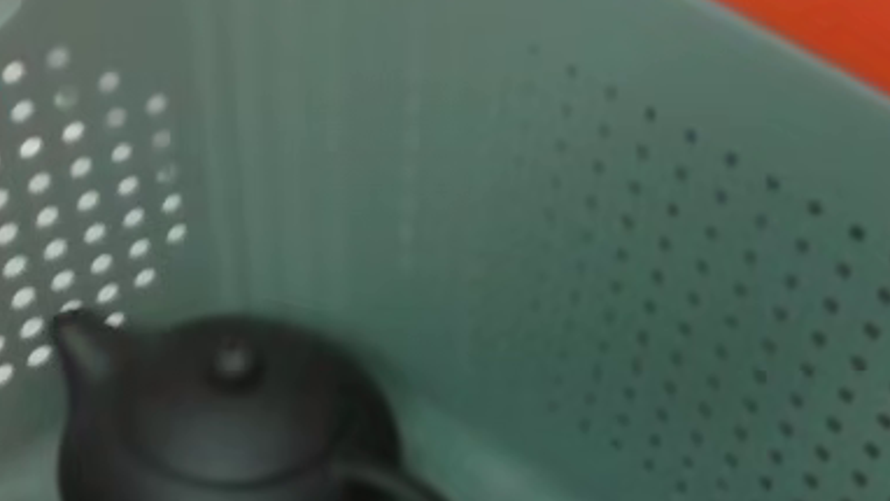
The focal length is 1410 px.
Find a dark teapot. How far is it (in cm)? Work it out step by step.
Position in the image: (231, 474)
Edge pixels: (59, 457), (397, 457)
Size in the image = 397 − 59 = 338 px
Real size ≈ 7.9 cm
Distance = focal length × real size / size in the image = 1410 × 7.9 / 338 = 33.0 cm
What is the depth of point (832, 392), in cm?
30.7
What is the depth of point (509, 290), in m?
0.354
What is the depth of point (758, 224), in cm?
29.3
